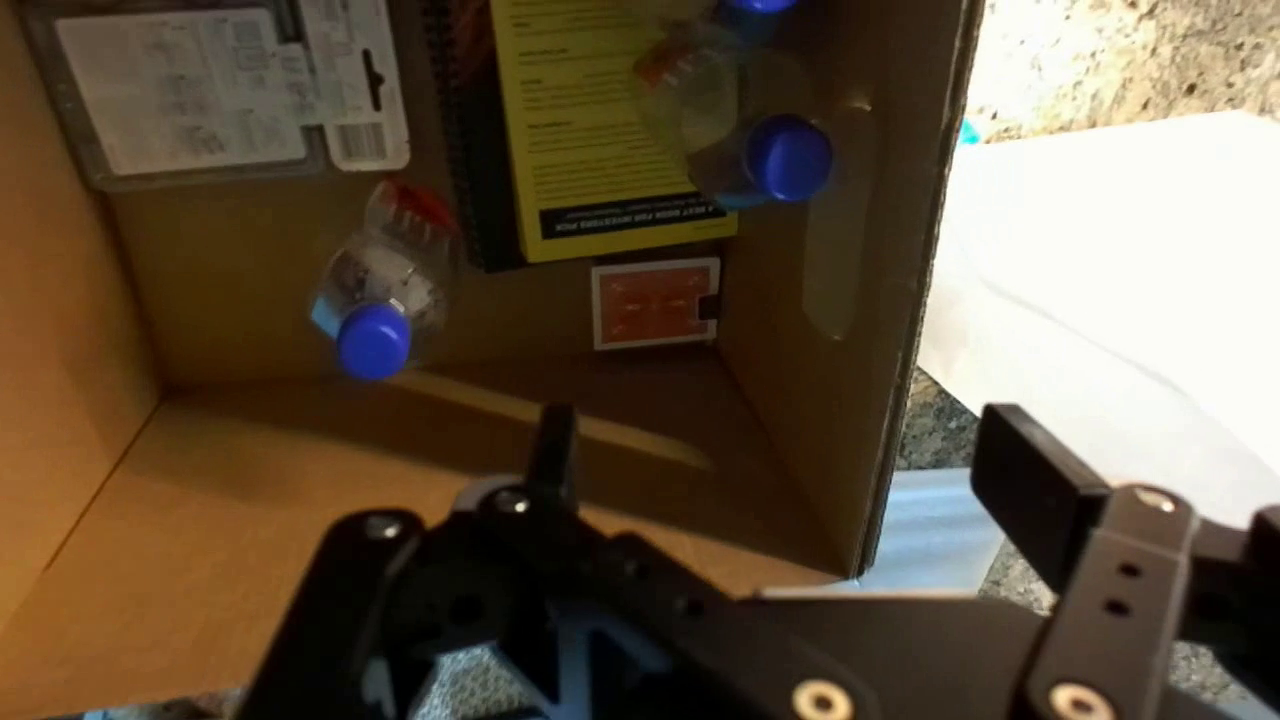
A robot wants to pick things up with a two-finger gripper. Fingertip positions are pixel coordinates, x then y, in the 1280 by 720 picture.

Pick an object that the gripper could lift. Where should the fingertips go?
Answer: [[290, 322], [456, 328]]

